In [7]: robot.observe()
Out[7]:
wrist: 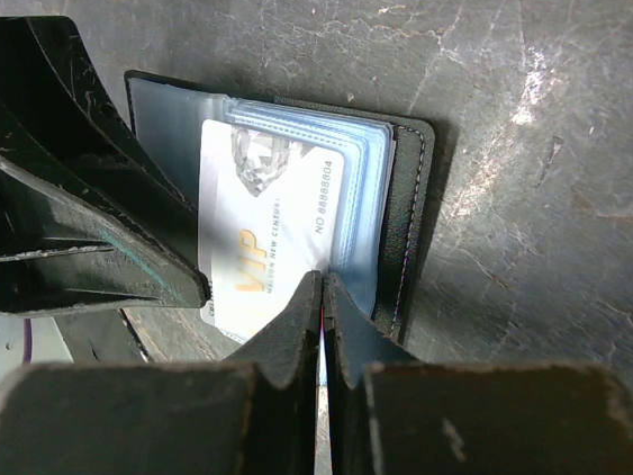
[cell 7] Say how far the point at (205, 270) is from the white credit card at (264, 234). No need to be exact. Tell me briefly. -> Around 35 millimetres, point to point.
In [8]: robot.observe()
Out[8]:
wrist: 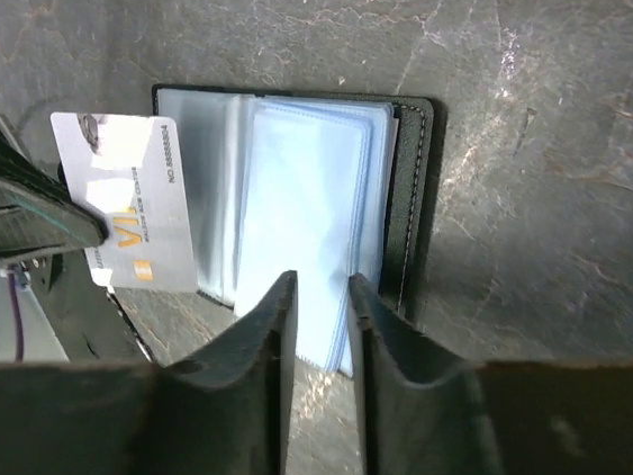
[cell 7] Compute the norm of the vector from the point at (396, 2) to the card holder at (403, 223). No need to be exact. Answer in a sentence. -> They're about 65 millimetres apart.
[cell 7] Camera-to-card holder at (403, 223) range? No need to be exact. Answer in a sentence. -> Its depth is about 131 millimetres.
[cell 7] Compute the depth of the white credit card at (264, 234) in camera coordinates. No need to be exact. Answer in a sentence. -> The camera is 157 millimetres from the white credit card at (264, 234).
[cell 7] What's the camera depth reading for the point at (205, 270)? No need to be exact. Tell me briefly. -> Around 176 millimetres.
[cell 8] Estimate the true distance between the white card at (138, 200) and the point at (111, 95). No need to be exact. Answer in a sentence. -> It's about 109 millimetres.
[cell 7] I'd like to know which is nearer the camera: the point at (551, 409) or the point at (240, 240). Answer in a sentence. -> The closer one is the point at (551, 409).
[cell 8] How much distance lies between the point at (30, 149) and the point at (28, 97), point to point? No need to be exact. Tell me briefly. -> Just about 43 millimetres.
